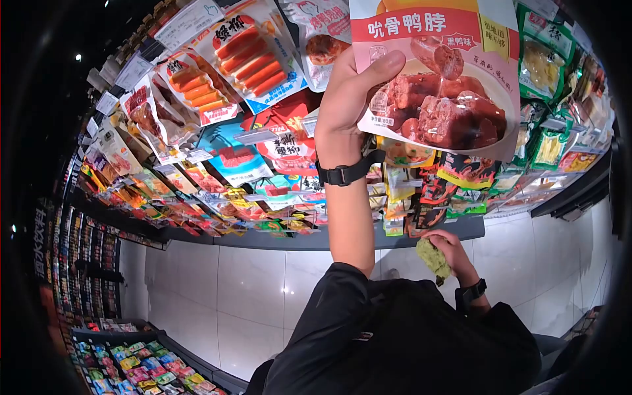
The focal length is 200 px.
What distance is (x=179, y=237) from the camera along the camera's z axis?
2.11m

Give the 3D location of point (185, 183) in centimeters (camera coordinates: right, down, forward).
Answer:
(-56.4, -2.4, 70.6)

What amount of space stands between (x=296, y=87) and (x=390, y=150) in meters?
0.30

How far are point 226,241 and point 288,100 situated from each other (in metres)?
1.73

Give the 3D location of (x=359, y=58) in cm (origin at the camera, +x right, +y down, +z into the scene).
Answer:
(4.0, -13.7, 17.7)

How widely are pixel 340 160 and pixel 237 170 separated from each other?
474 mm

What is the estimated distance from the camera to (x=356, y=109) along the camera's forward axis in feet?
0.64

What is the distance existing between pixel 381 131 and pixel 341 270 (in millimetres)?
229

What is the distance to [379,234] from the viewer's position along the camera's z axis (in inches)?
54.89

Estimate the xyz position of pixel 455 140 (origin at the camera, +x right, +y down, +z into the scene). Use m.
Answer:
(0.115, -0.042, 0.141)

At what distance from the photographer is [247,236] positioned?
5.608 ft

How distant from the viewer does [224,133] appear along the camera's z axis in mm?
497

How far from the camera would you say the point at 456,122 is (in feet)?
0.45

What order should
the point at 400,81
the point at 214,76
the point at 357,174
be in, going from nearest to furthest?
the point at 400,81 → the point at 357,174 → the point at 214,76

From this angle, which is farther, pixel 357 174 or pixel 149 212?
pixel 149 212

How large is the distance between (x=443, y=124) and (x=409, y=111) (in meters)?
0.03

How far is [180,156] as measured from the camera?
1.360ft

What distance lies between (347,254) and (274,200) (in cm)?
63.9

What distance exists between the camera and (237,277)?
175.8 cm

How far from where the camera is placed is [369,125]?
20.4cm

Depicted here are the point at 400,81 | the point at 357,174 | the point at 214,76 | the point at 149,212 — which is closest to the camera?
the point at 400,81

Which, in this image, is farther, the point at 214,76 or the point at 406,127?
the point at 214,76

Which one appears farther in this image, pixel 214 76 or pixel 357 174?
pixel 214 76
